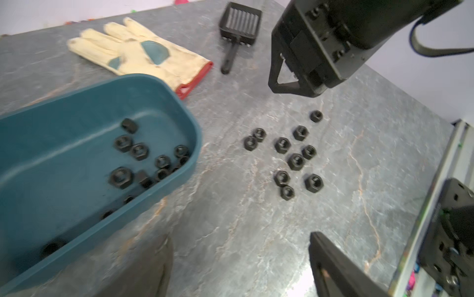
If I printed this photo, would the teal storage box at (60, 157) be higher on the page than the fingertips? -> yes
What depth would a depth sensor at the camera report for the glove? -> 0.318 meters
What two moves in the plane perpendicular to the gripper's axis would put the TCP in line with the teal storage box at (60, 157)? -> 0.243 meters left, 0.026 meters down
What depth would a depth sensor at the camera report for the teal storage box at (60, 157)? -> 0.226 meters
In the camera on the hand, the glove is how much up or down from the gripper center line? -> 0.096 meters up
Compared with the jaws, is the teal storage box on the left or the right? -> left
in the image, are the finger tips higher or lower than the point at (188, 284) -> higher
